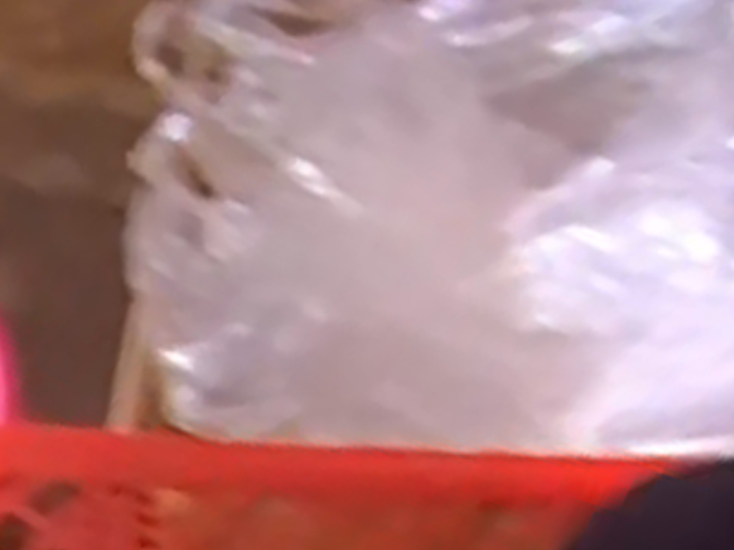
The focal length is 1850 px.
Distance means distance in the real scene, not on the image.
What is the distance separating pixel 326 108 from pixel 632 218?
148 mm

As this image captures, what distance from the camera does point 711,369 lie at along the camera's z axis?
74.0 centimetres

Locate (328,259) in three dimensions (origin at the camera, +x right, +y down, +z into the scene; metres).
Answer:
(-0.016, -0.006, 0.756)

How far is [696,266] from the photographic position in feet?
2.488

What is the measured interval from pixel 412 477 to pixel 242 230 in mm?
125

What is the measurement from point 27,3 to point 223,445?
654 mm

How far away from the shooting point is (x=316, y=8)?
0.879 metres

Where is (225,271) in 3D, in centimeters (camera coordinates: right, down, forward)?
(-5.6, -0.1, 73.7)

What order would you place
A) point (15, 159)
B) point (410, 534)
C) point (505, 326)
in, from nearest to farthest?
point (410, 534), point (505, 326), point (15, 159)

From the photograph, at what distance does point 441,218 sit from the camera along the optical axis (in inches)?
33.05

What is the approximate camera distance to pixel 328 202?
0.802 m

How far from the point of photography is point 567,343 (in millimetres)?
789

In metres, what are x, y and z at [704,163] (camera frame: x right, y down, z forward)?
(0.156, -0.051, 0.857)

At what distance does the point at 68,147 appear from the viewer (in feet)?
3.896

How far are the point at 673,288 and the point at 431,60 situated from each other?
0.659 feet

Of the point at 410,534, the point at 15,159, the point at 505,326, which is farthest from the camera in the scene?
the point at 15,159

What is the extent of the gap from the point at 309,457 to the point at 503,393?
0.090 meters

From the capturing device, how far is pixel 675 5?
890mm

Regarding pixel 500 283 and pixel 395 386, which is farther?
pixel 500 283

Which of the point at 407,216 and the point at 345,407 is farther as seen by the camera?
the point at 407,216

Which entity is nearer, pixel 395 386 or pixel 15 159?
pixel 395 386

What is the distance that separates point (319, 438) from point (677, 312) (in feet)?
0.517

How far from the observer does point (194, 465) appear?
73.0 cm
